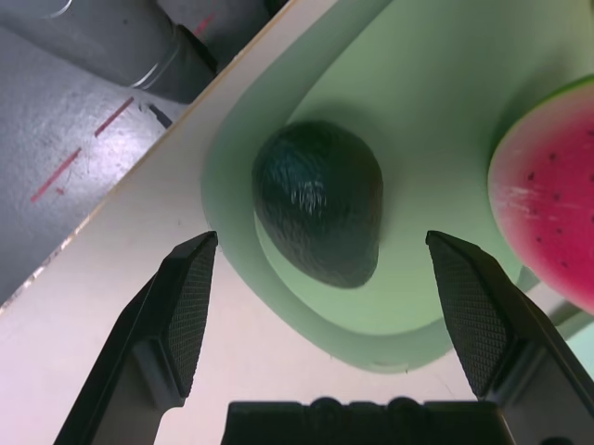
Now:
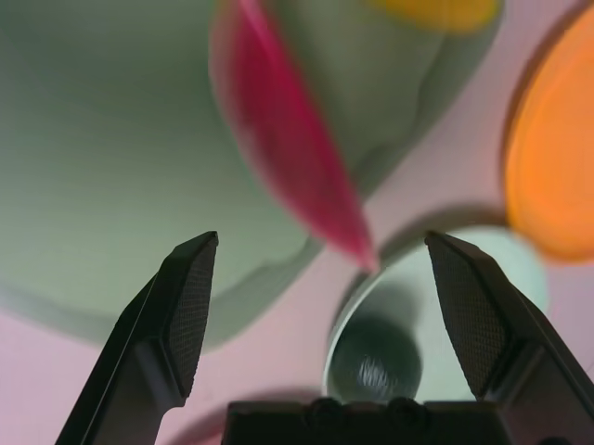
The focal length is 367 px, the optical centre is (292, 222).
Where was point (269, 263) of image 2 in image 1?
hidden
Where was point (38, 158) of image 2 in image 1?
hidden
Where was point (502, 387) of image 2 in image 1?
on the gripper
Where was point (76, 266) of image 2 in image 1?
[318, 289]
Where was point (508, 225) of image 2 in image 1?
out of view
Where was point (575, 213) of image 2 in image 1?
out of view
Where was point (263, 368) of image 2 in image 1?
hidden
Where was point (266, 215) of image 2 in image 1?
hidden
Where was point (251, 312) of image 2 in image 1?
[446, 354]
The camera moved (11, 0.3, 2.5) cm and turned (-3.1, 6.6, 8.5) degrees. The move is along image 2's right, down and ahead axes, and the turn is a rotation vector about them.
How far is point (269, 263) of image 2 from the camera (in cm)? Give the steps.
In image 1: hidden, so can't triangulate
Estimated depth: about 22.4 cm
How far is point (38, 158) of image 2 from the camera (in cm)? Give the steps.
In image 1: hidden, so can't triangulate
Estimated depth: about 17.2 cm
